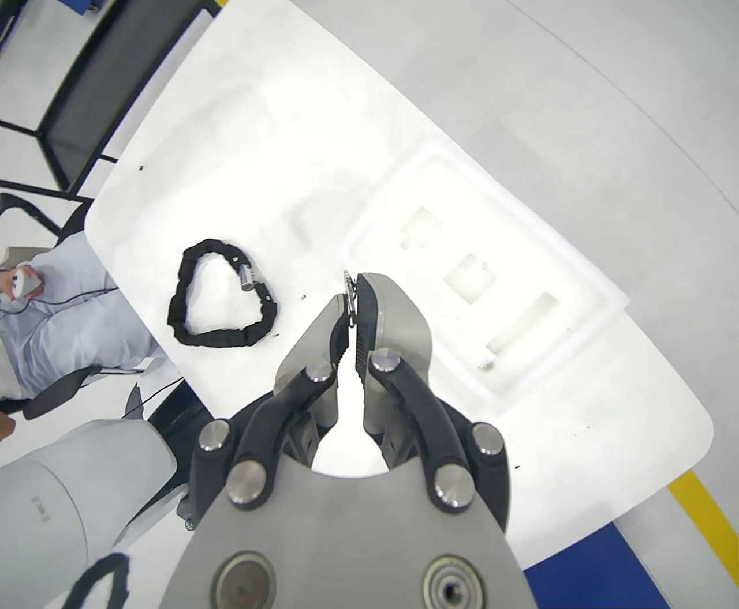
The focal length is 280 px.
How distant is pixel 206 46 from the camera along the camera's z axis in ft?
1.468

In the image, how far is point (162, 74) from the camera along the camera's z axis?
3.868ft

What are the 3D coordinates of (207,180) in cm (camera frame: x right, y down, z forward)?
(-26.7, -19.6, 46.9)

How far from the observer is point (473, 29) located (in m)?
0.882

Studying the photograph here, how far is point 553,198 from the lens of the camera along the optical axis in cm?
85.5

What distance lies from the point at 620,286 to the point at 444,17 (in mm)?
1087

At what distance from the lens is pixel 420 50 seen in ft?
3.055

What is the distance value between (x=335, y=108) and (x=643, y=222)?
3.245 feet

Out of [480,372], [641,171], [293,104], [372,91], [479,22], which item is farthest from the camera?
[479,22]

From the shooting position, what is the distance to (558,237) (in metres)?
0.311

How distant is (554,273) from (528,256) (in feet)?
0.117

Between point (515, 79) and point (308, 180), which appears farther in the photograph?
point (515, 79)

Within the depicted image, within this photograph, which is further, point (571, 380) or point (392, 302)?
point (571, 380)

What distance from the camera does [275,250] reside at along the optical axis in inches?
17.63

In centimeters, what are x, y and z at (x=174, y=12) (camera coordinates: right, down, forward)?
(-51.0, -76.7, 67.4)

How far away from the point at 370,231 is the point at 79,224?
89.7 centimetres

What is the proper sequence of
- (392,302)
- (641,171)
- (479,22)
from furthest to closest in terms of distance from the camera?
(479,22), (641,171), (392,302)

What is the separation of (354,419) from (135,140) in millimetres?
653

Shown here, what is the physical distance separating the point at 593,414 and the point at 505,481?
16.08 inches

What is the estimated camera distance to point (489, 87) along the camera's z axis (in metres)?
0.883

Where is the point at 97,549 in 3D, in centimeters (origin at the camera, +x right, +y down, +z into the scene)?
(-40.3, 38.9, 36.7)

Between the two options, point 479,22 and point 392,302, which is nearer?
point 392,302

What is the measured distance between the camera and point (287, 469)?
2.48 inches
